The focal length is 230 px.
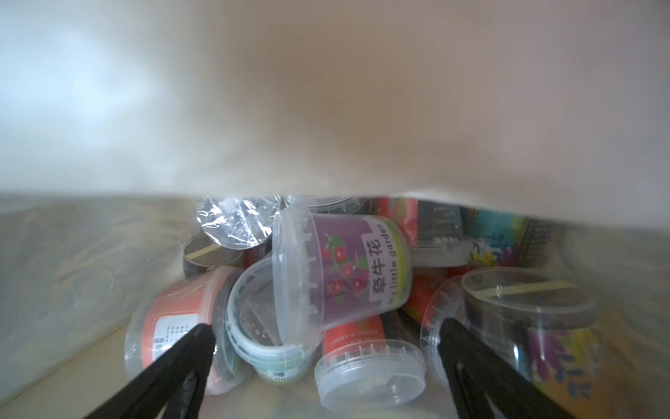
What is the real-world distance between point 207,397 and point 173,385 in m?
0.153

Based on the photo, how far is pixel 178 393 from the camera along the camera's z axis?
79 millimetres

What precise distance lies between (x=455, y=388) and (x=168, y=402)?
98 mm

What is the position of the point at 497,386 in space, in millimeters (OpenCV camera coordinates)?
(48, 48, 66)

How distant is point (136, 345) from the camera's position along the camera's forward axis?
6.46 inches

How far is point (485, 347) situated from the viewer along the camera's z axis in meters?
0.075

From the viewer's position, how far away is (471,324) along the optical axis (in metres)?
0.135

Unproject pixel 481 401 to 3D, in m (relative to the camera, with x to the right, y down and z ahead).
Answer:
(0.052, 0.062, 0.079)

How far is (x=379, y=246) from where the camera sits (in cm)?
14.8

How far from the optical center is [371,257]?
0.473 ft

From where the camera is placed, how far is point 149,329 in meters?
0.167

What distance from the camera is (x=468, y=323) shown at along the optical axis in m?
0.137

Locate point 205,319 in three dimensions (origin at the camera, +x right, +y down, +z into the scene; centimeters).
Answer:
(-8.6, 7.7, 16.4)

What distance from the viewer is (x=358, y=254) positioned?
0.467 feet
